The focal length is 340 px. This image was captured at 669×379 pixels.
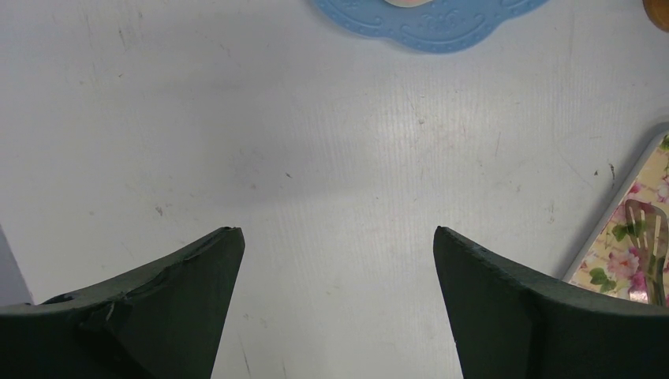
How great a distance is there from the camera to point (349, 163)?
33.0cm

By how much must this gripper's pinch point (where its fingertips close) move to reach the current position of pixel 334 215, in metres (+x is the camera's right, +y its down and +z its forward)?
(-0.003, 0.004, 0.195)

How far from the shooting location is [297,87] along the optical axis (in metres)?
0.31

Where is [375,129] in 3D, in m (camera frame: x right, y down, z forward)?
(0.034, -0.060, 0.322)

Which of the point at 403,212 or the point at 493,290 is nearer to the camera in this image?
the point at 493,290

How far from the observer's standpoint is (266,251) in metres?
0.35

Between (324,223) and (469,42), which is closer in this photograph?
(469,42)

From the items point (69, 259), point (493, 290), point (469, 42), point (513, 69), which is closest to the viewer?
point (493, 290)

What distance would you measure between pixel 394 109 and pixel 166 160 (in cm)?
22.2

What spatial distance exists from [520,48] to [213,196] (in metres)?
0.32

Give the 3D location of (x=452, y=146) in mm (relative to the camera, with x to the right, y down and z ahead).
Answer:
(108, -45, 327)

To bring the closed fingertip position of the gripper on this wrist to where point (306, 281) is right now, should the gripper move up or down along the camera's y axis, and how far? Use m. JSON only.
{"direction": "down", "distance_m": 0.075}

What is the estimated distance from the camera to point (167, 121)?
12.45 inches

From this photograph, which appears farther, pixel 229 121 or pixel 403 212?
pixel 403 212

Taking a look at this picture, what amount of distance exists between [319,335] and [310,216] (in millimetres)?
140

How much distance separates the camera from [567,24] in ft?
0.98

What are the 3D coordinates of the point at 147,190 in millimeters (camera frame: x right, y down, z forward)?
(-189, -3, 334)

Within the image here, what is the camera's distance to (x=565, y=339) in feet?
0.20

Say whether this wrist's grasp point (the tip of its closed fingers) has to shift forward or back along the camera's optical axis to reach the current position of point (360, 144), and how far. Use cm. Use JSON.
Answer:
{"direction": "forward", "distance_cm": 17.5}

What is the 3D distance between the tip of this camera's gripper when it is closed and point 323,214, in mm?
194

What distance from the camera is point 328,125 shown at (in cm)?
31.9

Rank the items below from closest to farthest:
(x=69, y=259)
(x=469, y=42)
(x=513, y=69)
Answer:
(x=469, y=42) < (x=513, y=69) < (x=69, y=259)

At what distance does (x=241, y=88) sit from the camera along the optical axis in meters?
0.31

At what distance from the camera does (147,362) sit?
7.9 centimetres

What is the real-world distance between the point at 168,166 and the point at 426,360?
0.35 metres

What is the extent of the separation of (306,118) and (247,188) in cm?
8.9

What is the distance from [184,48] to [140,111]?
7.1 centimetres
